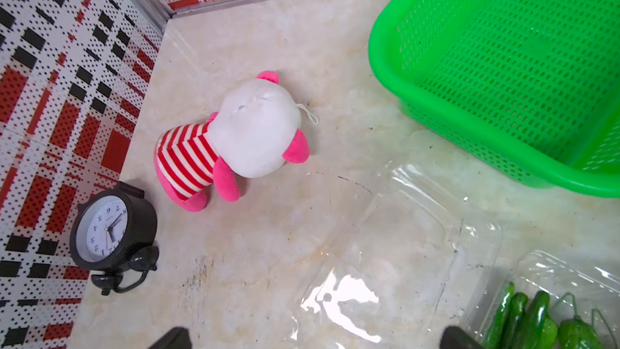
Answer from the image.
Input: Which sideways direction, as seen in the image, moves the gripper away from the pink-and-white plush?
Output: Right
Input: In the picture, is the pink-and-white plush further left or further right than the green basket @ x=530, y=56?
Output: Left
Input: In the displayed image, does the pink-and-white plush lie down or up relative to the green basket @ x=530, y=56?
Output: Down
